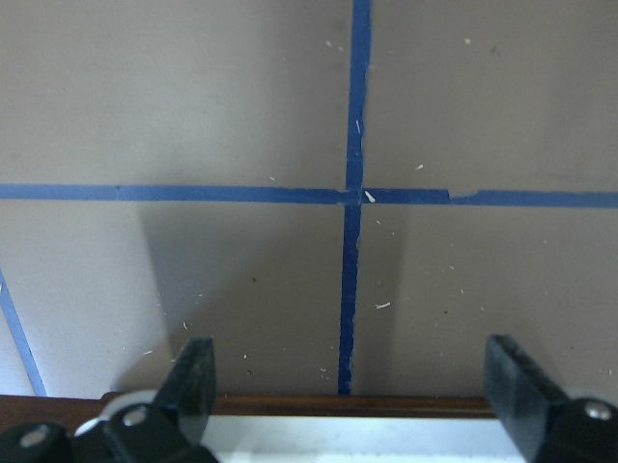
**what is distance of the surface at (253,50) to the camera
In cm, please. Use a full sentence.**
The picture puts the surface at (253,50) at a depth of 23.2 cm.

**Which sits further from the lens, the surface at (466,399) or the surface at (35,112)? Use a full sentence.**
From the camera's viewpoint, the farther of the surface at (35,112) and the surface at (466,399) is the surface at (466,399).

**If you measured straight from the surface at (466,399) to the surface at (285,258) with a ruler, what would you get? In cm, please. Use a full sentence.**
Taking depth into account, the surface at (466,399) and the surface at (285,258) are 17.1 cm apart.

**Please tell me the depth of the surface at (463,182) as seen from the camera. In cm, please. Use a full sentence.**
Along the camera's viewing axis, the surface at (463,182) is 25.8 cm out.

